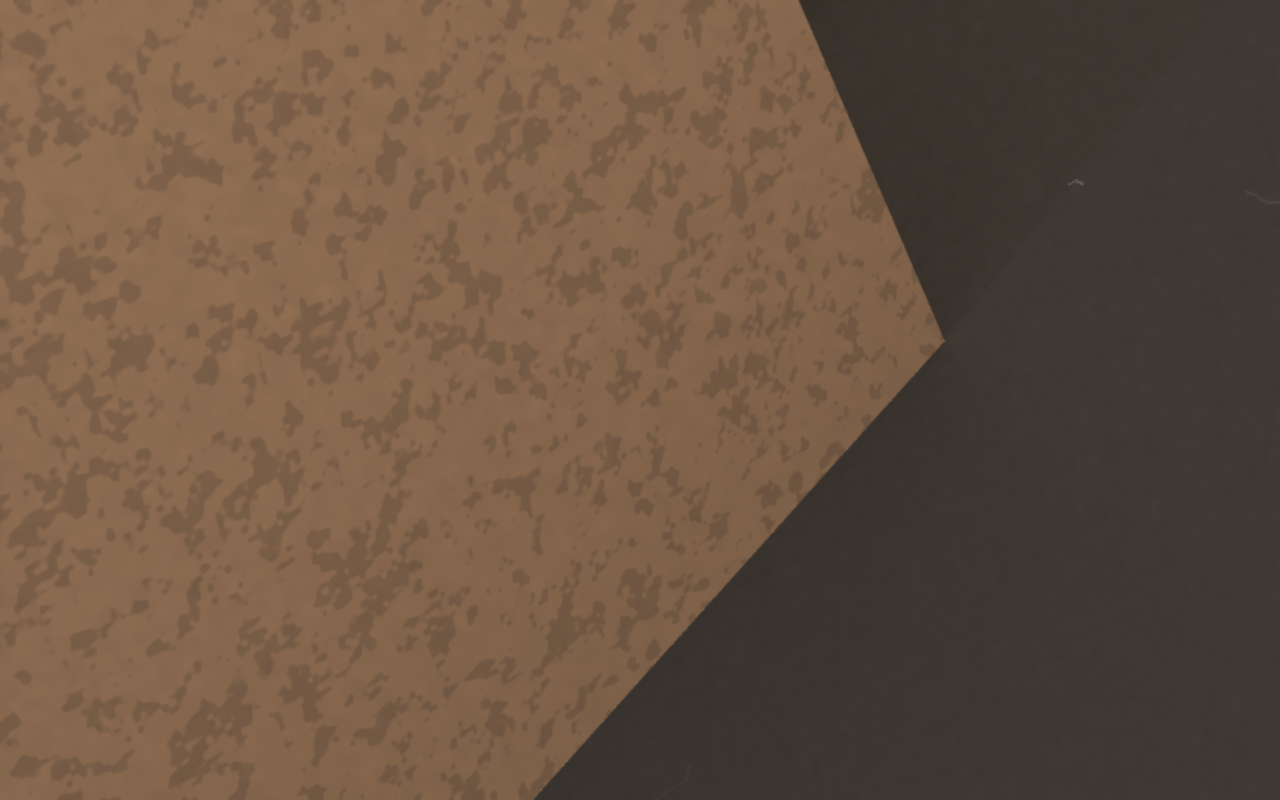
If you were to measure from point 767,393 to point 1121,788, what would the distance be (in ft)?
0.239

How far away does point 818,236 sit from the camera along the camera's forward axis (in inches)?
12.01

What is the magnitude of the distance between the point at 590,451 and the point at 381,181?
1.97 inches

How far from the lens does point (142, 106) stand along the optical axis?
233 mm

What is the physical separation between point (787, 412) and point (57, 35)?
0.121 meters

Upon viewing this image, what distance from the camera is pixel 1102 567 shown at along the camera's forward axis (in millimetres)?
288

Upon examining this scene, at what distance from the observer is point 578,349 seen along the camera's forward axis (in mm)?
282

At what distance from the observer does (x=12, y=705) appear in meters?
0.242

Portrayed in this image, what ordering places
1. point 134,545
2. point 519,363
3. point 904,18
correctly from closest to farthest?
1. point 134,545
2. point 519,363
3. point 904,18

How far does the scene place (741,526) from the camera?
0.311m

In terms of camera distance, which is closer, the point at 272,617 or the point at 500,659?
the point at 272,617

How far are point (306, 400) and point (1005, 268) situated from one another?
0.120 metres

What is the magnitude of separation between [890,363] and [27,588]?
0.131 metres

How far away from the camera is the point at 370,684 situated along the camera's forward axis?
0.274m

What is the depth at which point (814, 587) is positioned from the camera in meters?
0.305

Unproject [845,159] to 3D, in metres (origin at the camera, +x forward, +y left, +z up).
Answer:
(0.304, -0.027, 0.032)

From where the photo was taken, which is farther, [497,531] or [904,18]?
[904,18]

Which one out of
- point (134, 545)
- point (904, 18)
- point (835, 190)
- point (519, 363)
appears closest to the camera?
point (134, 545)

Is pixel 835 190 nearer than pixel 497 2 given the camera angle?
No

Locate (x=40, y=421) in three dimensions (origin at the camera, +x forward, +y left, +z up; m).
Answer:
(0.235, 0.061, -0.002)

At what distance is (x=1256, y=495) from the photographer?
0.940 feet

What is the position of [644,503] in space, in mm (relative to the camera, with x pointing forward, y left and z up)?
(297, -1, -13)
